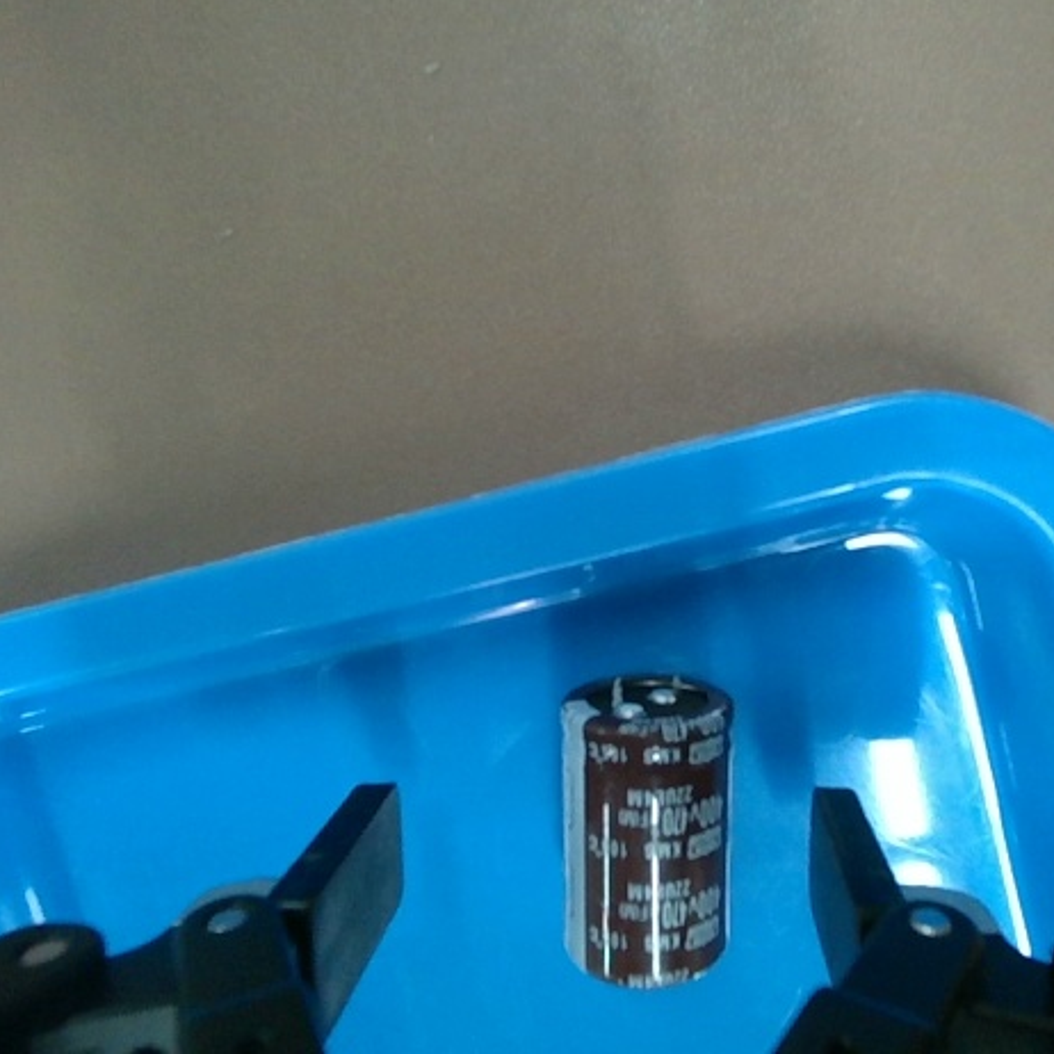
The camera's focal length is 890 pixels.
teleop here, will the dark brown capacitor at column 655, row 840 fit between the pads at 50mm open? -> yes
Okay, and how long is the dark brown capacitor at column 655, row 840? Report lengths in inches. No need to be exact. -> about 2in
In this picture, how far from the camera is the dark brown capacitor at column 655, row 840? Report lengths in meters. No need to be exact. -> about 0.14m
